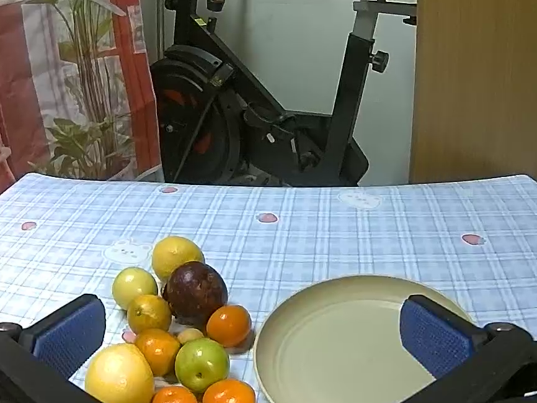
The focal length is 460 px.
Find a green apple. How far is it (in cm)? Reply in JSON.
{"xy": [203, 361], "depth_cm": 35.1}
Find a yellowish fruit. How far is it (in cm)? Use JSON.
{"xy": [172, 252], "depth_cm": 47.1}
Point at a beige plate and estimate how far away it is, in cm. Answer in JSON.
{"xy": [331, 359], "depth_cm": 38.4}
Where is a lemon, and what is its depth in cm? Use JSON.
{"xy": [131, 283], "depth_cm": 44.4}
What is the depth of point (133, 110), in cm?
136.9
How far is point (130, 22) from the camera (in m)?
1.279
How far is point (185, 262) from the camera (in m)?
0.440
